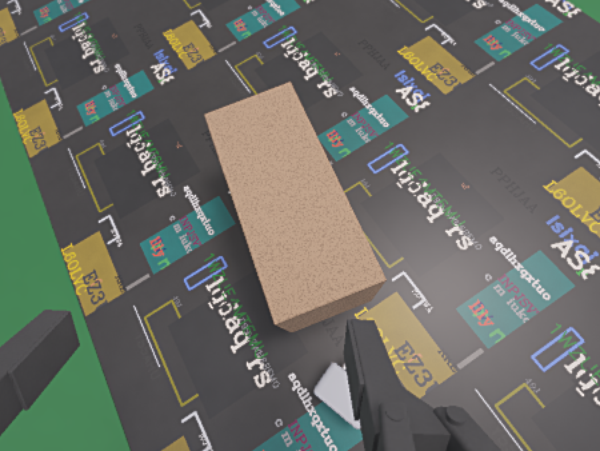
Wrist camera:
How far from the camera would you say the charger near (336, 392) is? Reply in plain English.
The camera sees the charger near (336, 392) at a depth of 22.7 cm.
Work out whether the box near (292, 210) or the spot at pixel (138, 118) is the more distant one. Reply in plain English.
Between the spot at pixel (138, 118) and the box near (292, 210), the one that lies farther from the camera is the spot at pixel (138, 118).
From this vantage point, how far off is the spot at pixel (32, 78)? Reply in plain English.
Relative to the camera, the spot at pixel (32, 78) sits at a depth of 38.8 cm.
